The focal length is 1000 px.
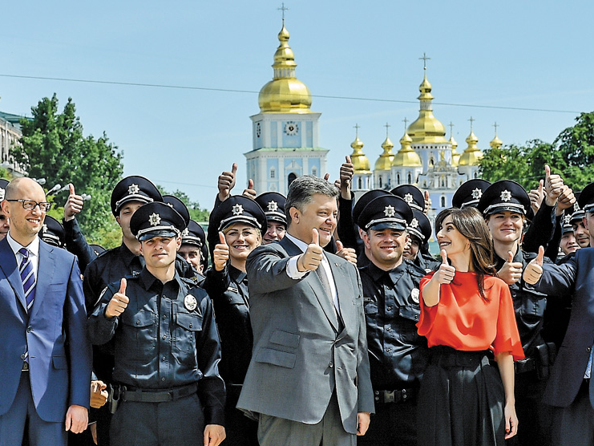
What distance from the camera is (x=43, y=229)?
9.05m

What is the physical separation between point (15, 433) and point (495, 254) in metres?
3.88

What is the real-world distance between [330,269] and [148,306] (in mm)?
1298

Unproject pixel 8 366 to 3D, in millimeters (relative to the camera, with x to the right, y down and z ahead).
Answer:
(-1973, 978, 6841)

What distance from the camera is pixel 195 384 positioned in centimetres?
700

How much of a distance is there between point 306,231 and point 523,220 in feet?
8.11

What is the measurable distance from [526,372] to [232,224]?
2629 mm

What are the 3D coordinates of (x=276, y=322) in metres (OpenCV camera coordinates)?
(-0.14, 0.66, 6.59)

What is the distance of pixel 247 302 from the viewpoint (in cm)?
768

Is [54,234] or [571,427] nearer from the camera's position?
[571,427]

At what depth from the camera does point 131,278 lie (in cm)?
709

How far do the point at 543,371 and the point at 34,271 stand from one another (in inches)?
156

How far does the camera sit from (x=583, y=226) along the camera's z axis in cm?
937

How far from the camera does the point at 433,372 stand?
7044mm

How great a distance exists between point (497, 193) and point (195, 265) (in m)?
2.74

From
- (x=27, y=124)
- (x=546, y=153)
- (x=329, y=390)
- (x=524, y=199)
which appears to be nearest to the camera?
(x=329, y=390)

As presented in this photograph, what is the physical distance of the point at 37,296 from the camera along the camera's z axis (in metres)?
6.96

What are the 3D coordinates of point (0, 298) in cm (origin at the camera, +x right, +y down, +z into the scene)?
(-204, 52, 690)

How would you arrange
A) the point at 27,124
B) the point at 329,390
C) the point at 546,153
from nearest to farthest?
the point at 329,390 < the point at 546,153 < the point at 27,124

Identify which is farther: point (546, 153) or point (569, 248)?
point (546, 153)

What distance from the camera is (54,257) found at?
23.4 feet

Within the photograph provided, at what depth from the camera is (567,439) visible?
717cm

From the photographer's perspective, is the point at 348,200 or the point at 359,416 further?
the point at 348,200
